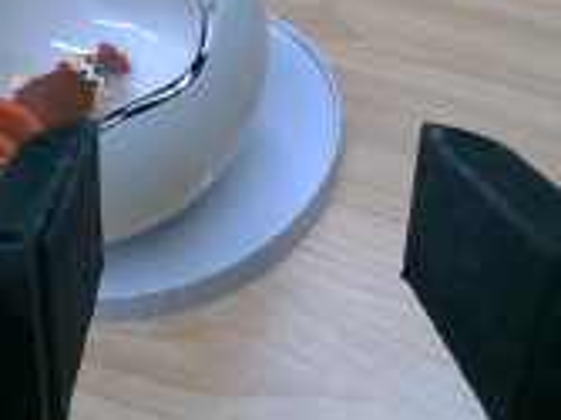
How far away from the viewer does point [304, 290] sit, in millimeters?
Close to 260 millimeters.
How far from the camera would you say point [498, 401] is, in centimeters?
I'd estimate 8.6 centimeters.
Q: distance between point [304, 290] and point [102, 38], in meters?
I get 0.129 meters.
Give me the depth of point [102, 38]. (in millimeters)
I'd say 287 millimeters.
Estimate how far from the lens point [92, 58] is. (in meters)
About 0.283 meters from the camera.
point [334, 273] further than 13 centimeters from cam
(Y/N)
Y
